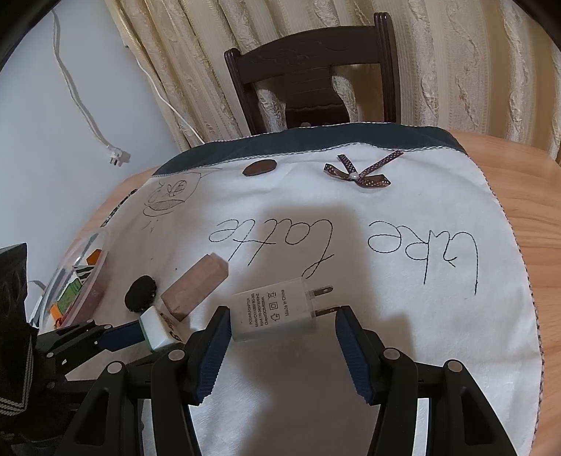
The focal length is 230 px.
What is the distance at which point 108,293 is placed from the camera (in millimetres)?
222

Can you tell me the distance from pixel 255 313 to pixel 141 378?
0.214 ft

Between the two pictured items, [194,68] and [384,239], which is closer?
[384,239]

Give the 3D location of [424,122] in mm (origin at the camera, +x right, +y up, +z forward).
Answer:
(308, 239, 383)

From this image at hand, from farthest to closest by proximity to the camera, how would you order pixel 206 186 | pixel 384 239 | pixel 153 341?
1. pixel 206 186
2. pixel 384 239
3. pixel 153 341

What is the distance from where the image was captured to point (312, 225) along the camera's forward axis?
196 millimetres

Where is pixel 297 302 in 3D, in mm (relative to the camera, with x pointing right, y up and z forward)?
(8, -37, 107)

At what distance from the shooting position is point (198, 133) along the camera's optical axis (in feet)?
2.383

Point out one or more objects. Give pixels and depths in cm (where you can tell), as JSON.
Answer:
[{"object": "white power adapter", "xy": [275, 308], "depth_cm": 10.8}, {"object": "round wooden table", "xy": [542, 198]}, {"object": "white-and-green block", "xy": [155, 325], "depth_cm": 13.3}]

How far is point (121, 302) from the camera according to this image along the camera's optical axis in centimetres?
20.2

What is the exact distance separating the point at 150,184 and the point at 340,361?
0.479 metres

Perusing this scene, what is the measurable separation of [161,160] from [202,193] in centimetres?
64.1

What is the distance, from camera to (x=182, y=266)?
0.690ft

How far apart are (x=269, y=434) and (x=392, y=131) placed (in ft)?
1.204

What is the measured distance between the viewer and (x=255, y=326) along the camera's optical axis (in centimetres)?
10.4

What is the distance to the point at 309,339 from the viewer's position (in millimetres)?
126

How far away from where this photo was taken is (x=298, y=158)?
294 mm

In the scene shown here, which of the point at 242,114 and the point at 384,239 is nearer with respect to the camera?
the point at 384,239
